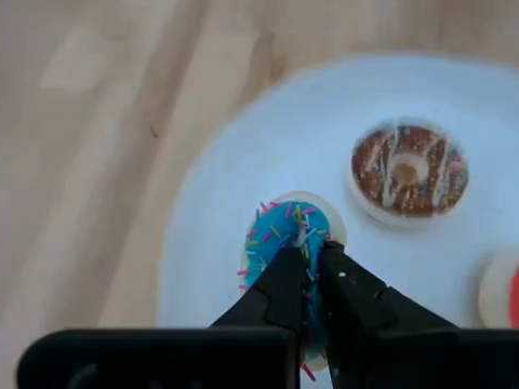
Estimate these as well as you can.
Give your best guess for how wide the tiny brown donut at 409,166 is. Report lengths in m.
0.042
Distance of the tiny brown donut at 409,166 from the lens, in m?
0.127
